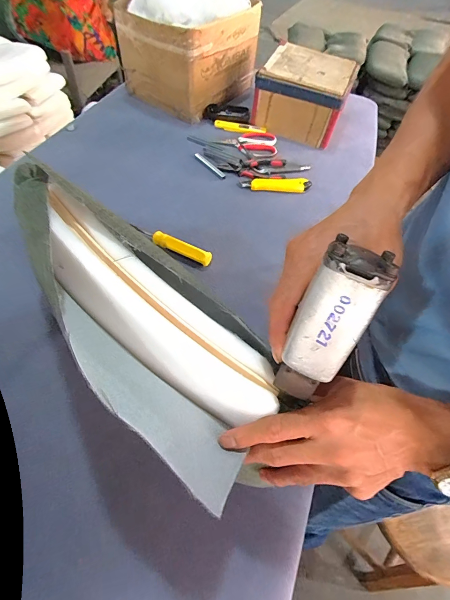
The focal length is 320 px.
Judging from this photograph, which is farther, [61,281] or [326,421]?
[61,281]

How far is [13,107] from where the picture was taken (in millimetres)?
1156

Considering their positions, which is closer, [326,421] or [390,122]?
[326,421]

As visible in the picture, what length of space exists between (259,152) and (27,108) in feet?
3.343

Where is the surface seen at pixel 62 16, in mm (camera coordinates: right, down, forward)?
(-786, -1369, 1520)

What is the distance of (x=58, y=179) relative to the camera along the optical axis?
0.316m

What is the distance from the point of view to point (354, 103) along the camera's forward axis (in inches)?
38.13

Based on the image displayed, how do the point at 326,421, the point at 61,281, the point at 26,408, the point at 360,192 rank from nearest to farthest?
1. the point at 326,421
2. the point at 360,192
3. the point at 61,281
4. the point at 26,408

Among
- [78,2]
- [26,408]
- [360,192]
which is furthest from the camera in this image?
[78,2]

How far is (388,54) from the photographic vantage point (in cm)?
181.4

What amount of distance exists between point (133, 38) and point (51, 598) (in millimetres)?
1027

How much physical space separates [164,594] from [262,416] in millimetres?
235

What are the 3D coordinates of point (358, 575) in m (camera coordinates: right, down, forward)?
(0.385, 0.793, 0.906)

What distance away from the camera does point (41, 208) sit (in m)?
0.306

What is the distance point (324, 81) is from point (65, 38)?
63.62 inches

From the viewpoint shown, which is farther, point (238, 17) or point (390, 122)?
point (390, 122)

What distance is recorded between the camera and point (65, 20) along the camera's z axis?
1.543 m

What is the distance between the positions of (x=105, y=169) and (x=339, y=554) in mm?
1222

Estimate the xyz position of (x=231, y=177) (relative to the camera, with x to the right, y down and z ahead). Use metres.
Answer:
(0.015, -0.275, 0.710)

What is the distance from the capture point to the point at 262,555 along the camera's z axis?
0.346 m

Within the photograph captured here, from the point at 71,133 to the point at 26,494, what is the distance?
776mm

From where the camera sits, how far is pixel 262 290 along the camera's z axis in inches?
22.78

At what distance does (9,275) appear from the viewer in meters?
0.517
